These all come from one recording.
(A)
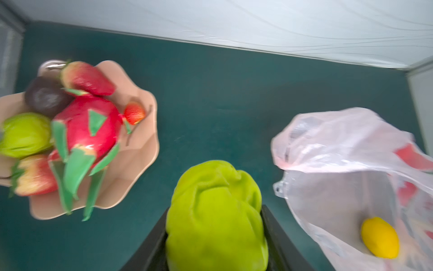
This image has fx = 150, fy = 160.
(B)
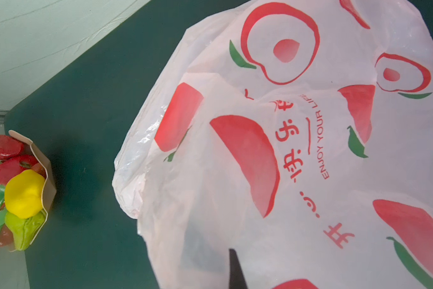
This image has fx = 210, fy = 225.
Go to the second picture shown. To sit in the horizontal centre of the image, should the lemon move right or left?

right

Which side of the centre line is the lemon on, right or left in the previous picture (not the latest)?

right

